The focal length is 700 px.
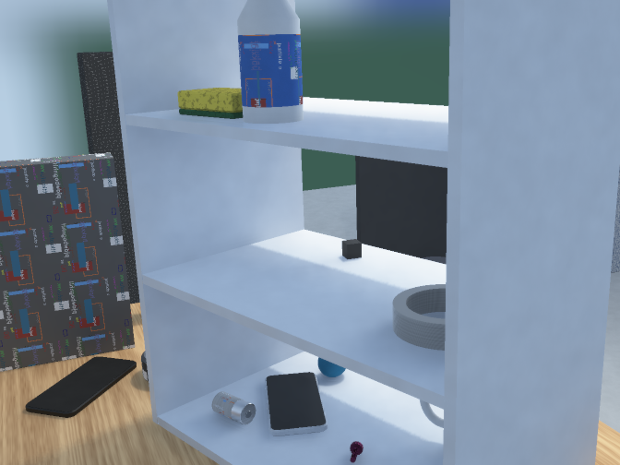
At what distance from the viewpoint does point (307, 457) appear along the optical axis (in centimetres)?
77.0

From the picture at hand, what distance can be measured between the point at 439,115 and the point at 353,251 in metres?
0.229

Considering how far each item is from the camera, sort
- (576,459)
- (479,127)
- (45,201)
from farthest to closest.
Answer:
(45,201), (576,459), (479,127)

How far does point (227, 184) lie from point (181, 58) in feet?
0.532

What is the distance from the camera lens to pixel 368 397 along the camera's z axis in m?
0.890

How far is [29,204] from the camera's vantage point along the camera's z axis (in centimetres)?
99.5

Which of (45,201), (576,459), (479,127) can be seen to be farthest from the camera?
(45,201)

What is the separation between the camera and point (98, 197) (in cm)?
102.4

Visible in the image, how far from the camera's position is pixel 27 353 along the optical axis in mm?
1043

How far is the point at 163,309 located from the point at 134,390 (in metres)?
0.175

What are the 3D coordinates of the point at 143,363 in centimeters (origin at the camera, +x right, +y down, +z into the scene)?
(-22.7, 17.8, 97.5)

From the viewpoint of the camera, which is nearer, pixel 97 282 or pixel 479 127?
pixel 479 127

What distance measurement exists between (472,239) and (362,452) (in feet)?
1.232

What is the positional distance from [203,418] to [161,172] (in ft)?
0.982

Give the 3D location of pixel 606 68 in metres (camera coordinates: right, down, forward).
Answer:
(0.252, -0.140, 0.585)

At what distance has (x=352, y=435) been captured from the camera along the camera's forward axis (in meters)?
0.808

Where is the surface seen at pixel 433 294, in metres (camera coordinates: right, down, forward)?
(0.118, 0.060, 0.670)

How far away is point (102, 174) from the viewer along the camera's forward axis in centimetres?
101.8

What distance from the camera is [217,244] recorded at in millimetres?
888

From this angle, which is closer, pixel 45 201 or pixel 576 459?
pixel 576 459

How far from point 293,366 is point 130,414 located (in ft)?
0.733

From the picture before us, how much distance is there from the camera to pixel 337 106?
2.606ft

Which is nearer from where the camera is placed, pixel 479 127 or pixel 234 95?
pixel 479 127
